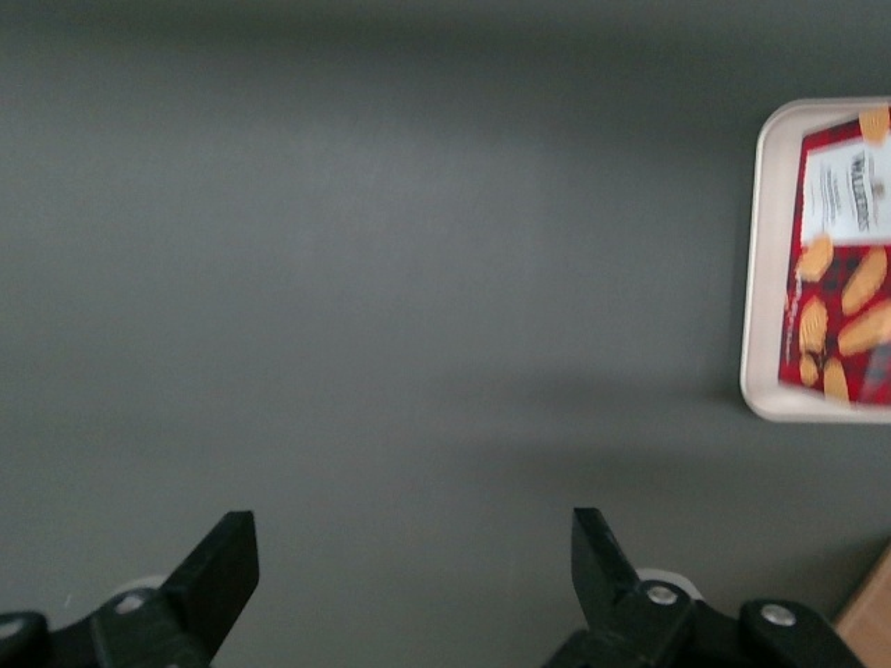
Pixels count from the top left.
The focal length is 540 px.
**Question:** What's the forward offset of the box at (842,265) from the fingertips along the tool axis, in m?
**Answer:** 0.270 m.

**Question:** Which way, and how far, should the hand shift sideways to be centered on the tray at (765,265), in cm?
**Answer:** 28.8 cm right.

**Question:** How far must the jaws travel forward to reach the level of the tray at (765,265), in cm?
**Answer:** 31.6 cm.

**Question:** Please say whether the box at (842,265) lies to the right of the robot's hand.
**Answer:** Yes.

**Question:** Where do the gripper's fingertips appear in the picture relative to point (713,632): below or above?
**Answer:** Above.

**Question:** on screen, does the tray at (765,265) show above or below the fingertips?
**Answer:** Above.

